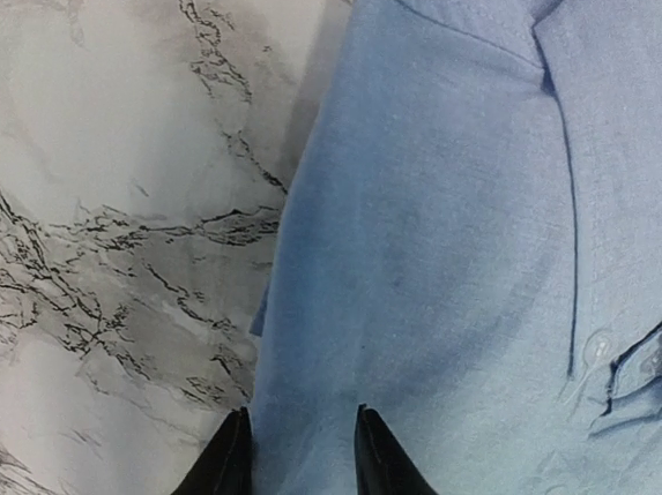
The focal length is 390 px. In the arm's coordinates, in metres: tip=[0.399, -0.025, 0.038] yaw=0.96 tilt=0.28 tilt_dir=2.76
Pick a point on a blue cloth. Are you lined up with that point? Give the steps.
Blue cloth: pixel (466, 286)
Spot straight below the gripper: (304, 416)
Gap right in the picture ≈ 0.040 m
Gap up in the picture ≈ 0.038 m
Picture right, in the arm's axes = (cos(yaw), sin(yaw)) = (cos(0.96), sin(0.96)) = (0.574, 0.819)
Picture up, in the arm's axes = (-sin(yaw), cos(yaw)) = (-0.819, 0.574)
Move = gap right × picture right + gap up × picture up = 0.040 × (0.574, 0.819) + 0.038 × (-0.819, 0.574) = (-0.008, 0.055) m
Goal = tip + move = (0.399, -0.025) + (-0.008, 0.055) = (0.391, 0.030) m
Length of the move = √((-0.008)² + 0.055²) = 0.056 m
Lined up (within 0.02 m)? 0.056 ≥ 0.02, so no
